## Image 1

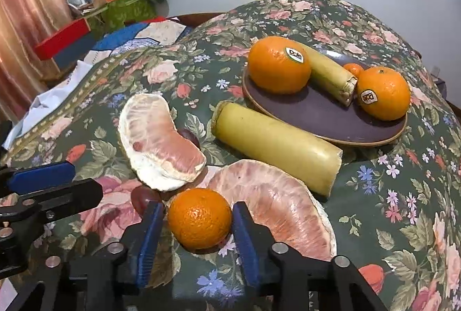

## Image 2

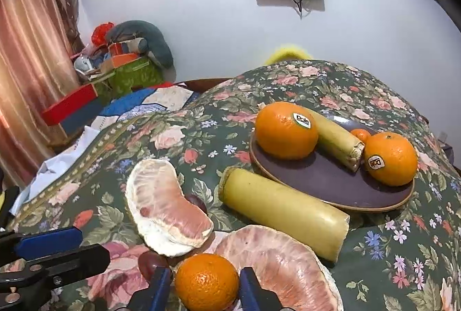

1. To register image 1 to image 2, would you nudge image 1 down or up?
Down
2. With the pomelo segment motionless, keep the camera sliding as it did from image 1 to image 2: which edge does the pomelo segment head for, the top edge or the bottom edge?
The bottom edge
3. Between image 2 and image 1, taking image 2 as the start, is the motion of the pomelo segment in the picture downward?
No
